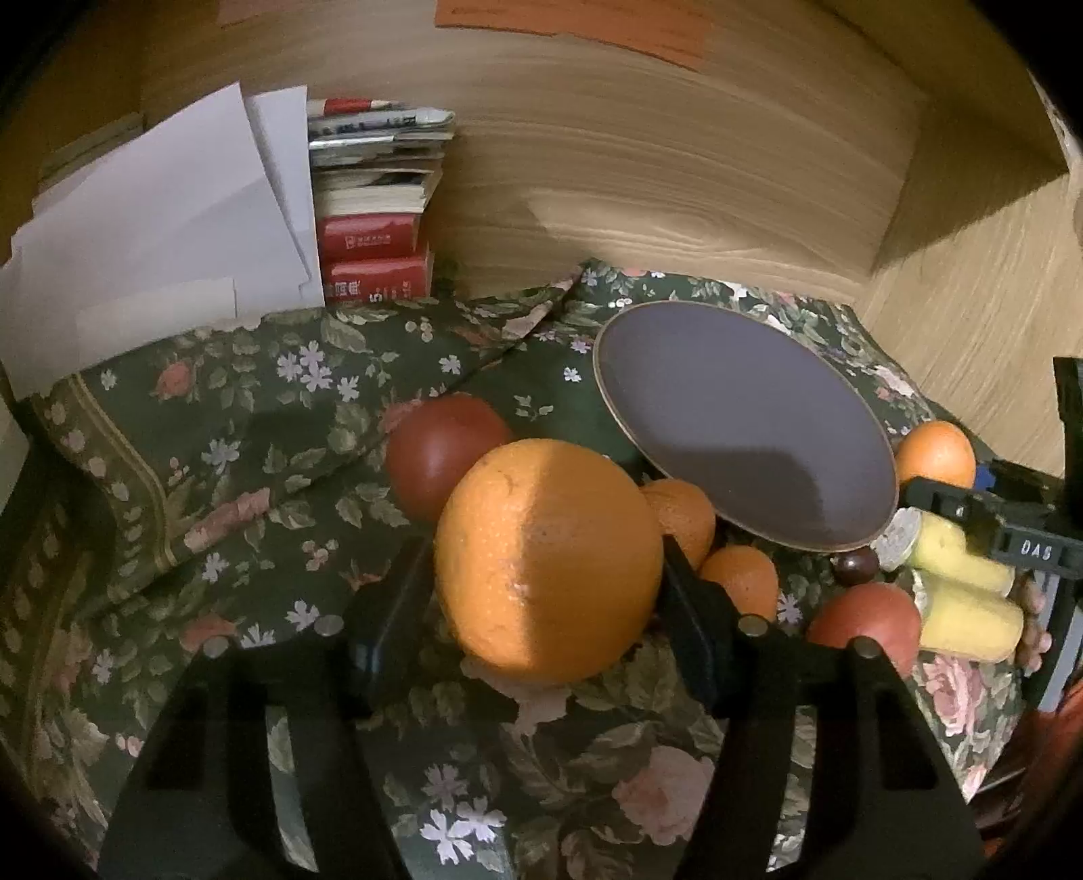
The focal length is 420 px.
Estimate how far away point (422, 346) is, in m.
0.199
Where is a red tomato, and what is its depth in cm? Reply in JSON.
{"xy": [444, 457], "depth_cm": 13.3}
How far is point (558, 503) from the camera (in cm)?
8.9
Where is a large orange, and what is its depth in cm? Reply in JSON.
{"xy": [549, 559], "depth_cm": 8.3}
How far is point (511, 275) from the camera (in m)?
0.339
